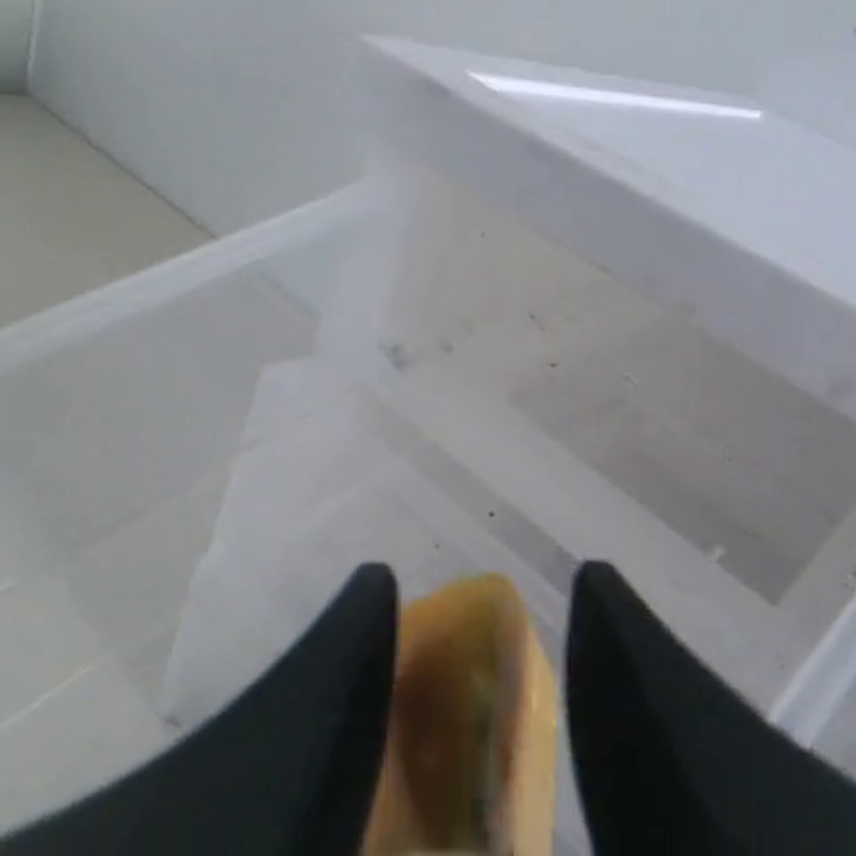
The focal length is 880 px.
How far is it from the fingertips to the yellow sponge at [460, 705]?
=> 1.4 cm from the fingertips.
